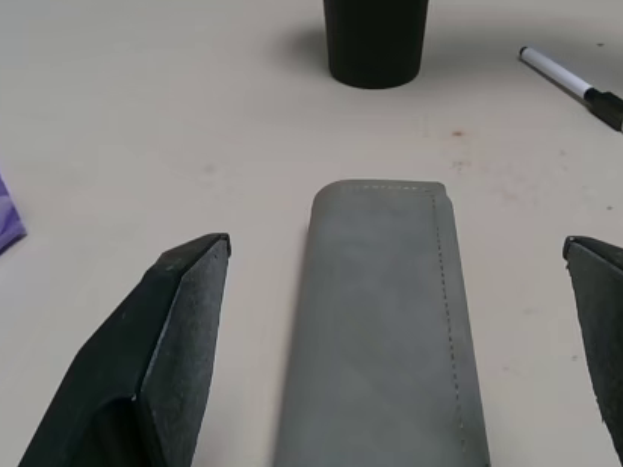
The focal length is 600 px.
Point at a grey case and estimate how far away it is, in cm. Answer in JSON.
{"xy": [381, 401], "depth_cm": 16.3}
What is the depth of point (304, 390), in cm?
16.8
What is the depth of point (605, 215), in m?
0.27
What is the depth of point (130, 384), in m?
0.08
